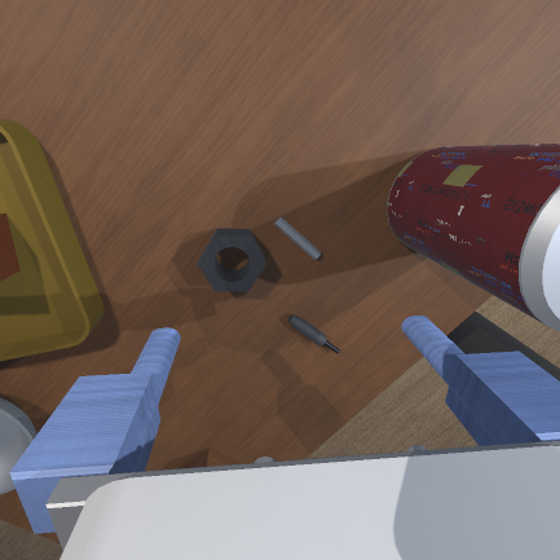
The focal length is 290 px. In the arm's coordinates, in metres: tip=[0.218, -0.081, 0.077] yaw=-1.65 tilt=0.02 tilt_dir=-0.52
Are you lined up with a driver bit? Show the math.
Driver bit: pixel (298, 238)
Spot straight below the gripper: (274, 264)
Gap right in the picture ≈ 0.016 m
Gap up in the picture ≈ 0.021 m
Picture right, in the arm's axes = (cos(yaw), sin(yaw)) = (cos(-1.65), sin(-1.65)) = (-0.079, -0.997)
Picture up, in the arm's axes = (-sin(yaw), cos(yaw)) = (0.997, -0.079)
Move = gap right · picture right + gap up · picture up = 0.016 · (-0.079, -0.997) + 0.021 · (0.997, -0.079) = (0.020, -0.018) m
Target = tip + move = (0.218, -0.081) + (0.020, -0.018) = (0.238, -0.099) m
Length of the move = √(0.020² + (-0.018)²) = 0.027 m
Lined up (within 0.02 m)? 0.027 ≥ 0.02, so no
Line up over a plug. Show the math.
Plug: pixel (311, 331)
Spot straight below the gripper: (274, 264)
Gap right in the picture ≈ 0.027 m
Gap up in the picture ≈ -0.053 m
Picture right, in the arm's axes = (cos(yaw), sin(yaw)) = (cos(-1.65), sin(-1.65)) = (-0.079, -0.997)
Picture up, in the arm's axes = (-sin(yaw), cos(yaw)) = (0.997, -0.079)
Move = gap right · picture right + gap up · picture up = 0.027 · (-0.079, -0.997) + (-0.053) · (0.997, -0.079) = (-0.055, -0.023) m
Target = tip + move = (0.218, -0.081) + (-0.055, -0.023) = (0.163, -0.104) m
Length of the move = √((-0.055)² + (-0.023)²) = 0.060 m
Lined up before the move (within 0.02 m)? 0.060 ≥ 0.02, so no
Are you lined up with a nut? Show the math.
Nut: pixel (225, 274)
Spot straight below the gripper: (274, 264)
Gap right in the picture ≈ -0.035 m
Gap up in the picture ≈ -0.002 m
Picture right, in the arm's axes = (cos(yaw), sin(yaw)) = (cos(-1.65), sin(-1.65)) = (-0.079, -0.997)
Picture up, in the arm's axes = (-sin(yaw), cos(yaw)) = (0.997, -0.079)
Move = gap right · picture right + gap up · picture up = -0.035 · (-0.079, -0.997) + (-0.002) · (0.997, -0.079) = (0.001, 0.035) m
Target = tip + move = (0.218, -0.081) + (0.001, 0.035) = (0.219, -0.046) m
Length of the move = √(0.001² + 0.035²) = 0.035 m
Lined up (within 0.02 m)? 0.035 ≥ 0.02, so no
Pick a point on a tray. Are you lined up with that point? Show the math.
Tray: pixel (34, 294)
Spot straight below the gripper: (274, 264)
Gap right in the picture ≈ -0.170 m
Gap up in the picture ≈ -0.015 m
Picture right, in the arm's axes = (cos(yaw), sin(yaw)) = (cos(-1.65), sin(-1.65)) = (-0.079, -0.997)
Picture up, in the arm's axes = (-sin(yaw), cos(yaw)) = (0.997, -0.079)
Move = gap right · picture right + gap up · picture up = -0.170 · (-0.079, -0.997) + (-0.015) · (0.997, -0.079) = (-0.002, 0.171) m
Target = tip + move = (0.218, -0.081) + (-0.002, 0.171) = (0.216, 0.090) m
Length of the move = √((-0.002)² + 0.171²) = 0.171 m
Lined up (within 0.02 m)? 0.171 ≥ 0.02, so no
